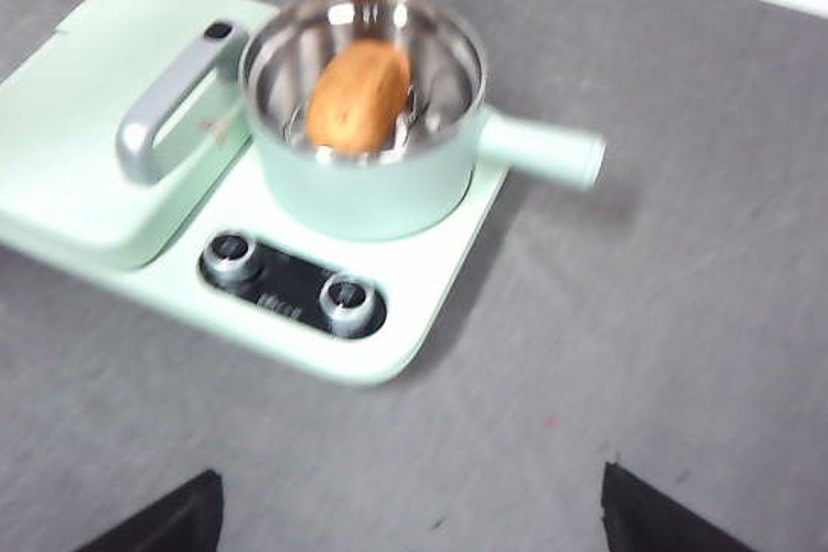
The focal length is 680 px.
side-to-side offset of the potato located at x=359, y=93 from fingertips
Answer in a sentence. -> The TCP must translate sideways to align with the potato located at x=359, y=93, by 3.3 cm left.
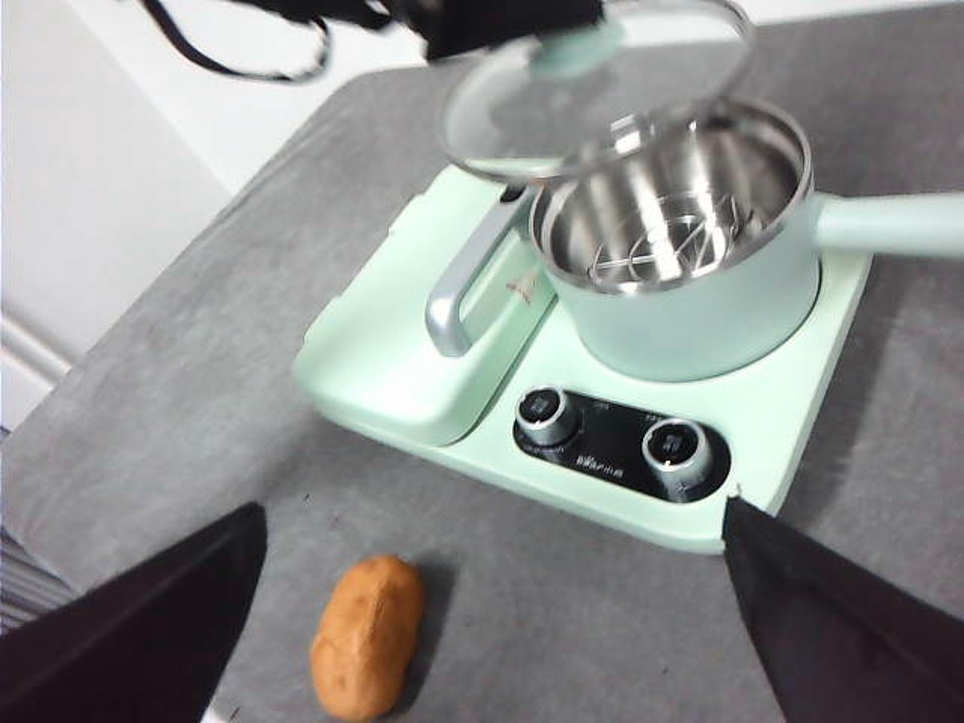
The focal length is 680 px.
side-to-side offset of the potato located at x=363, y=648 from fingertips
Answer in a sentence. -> The TCP must translate sideways to align with the potato located at x=363, y=648, by 7.5 cm left.
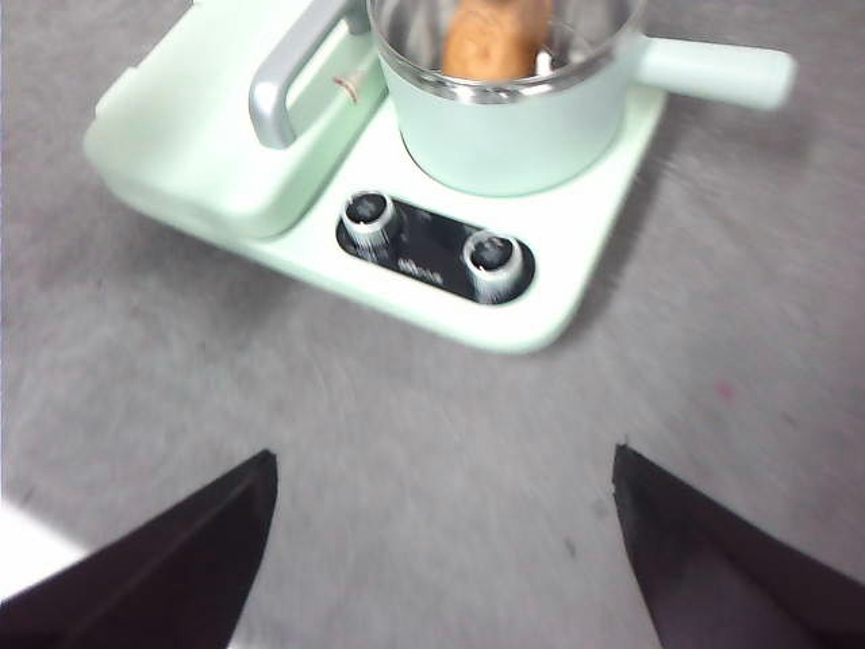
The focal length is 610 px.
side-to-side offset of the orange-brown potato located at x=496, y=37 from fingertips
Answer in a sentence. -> The TCP must translate sideways to align with the orange-brown potato located at x=496, y=37, by 3.0 cm right.
